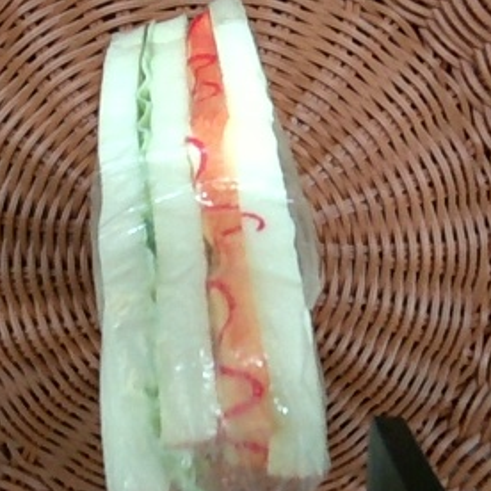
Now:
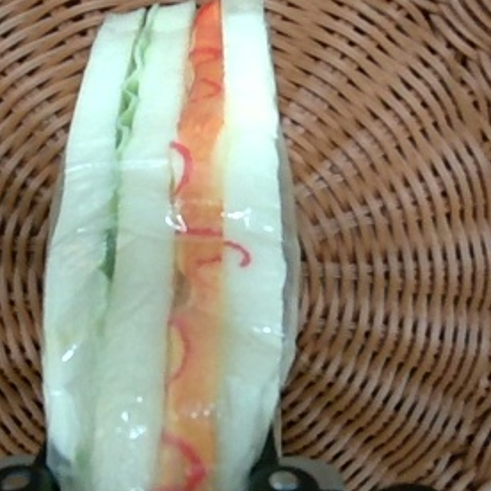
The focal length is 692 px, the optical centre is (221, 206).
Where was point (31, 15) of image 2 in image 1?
[72, 27]
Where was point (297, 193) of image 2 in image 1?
[303, 182]
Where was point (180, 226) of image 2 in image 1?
[207, 202]
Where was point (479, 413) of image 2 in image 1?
[462, 379]
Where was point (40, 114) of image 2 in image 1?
[79, 113]
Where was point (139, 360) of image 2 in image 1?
[177, 308]
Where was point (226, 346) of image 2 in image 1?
[246, 297]
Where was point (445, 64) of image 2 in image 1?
[432, 71]
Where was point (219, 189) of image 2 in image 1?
[232, 171]
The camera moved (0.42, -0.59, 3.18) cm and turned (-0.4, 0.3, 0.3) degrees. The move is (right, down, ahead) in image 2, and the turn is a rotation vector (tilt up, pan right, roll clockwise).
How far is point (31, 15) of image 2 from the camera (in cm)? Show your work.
Same point in image 1: (72, 27)
Lens distortion: small
Without the rotation = (72, 27) rotated by (0.4, -0.3, -0.3) degrees = (67, 22)
Parallax in x = 67 - 31 = 36 px
Pixels from centre = 67 - 221 = -154 px
Depth = (focal length * move right - pixels from centre * move ahead) / parallax = (692 * 0.42 - (-154) * 3.18) / 36 = (290.64 - (-489.72)) / 36 = 780.36 / 36 = 21.7 cm
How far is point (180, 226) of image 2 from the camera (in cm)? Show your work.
Same point in image 1: (207, 202)
Lens distortion: small
Without the rotation = (207, 202) rotated by (0.4, -0.3, -0.3) degrees = (203, 197)
Parallax in y = 197 - 226 = -29 px
Pixels from centre = 197 - 206 = -9 px
Depth = (focal length * move down - pixels from centre * move ahead) / parallax = (692 * (-0.59) - (-9) * 3.18) / (-29) = (-408.28 - (-28.62)) / (-29) = -379.66 / (-29) = 13.1 cm
